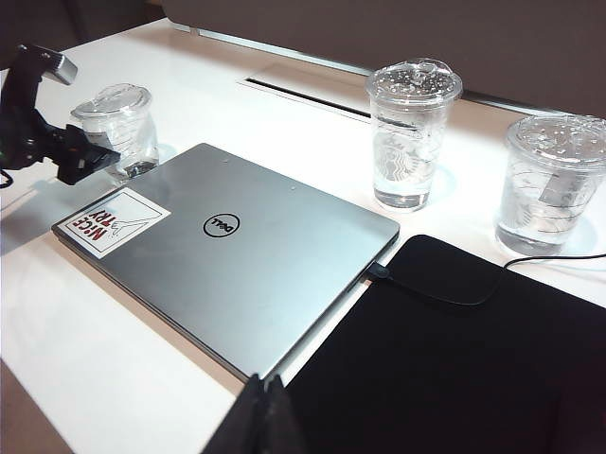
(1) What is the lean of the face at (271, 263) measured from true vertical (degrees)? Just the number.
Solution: 89
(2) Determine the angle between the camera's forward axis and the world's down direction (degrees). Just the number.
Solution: 50
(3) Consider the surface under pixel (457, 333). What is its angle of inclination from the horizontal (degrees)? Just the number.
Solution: 1
